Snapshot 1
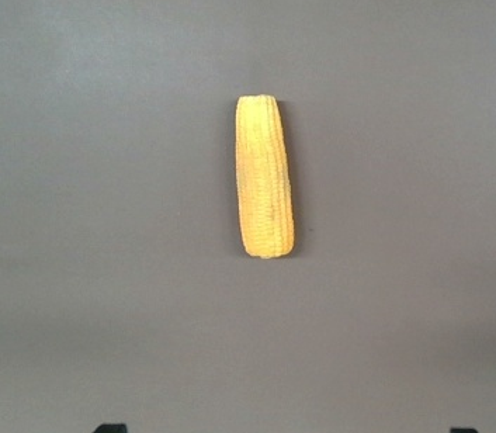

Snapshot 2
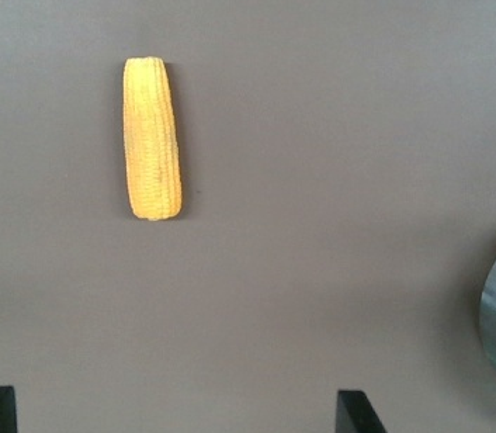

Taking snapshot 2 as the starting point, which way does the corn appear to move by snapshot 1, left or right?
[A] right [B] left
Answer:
[A] right
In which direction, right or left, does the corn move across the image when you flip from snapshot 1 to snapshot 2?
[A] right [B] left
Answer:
[B] left
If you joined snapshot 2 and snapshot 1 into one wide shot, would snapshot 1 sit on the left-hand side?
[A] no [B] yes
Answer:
[B] yes
